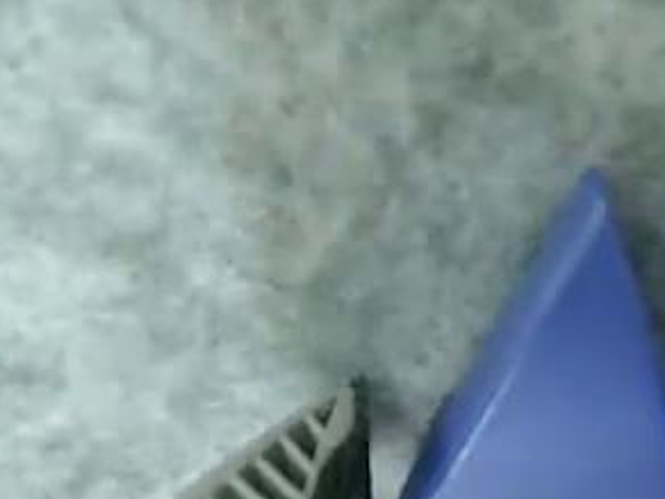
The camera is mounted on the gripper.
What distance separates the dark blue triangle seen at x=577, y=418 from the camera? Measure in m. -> Depth: 0.106 m.
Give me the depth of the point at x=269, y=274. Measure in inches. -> 4.3 in or so.
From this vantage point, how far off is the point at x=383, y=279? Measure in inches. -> The point at x=383, y=279 sits about 4.2 in away.
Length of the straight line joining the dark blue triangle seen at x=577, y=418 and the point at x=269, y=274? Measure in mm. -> approx 36 mm
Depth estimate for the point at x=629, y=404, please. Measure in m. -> Approximately 0.104 m.
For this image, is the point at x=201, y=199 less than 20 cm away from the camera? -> Yep
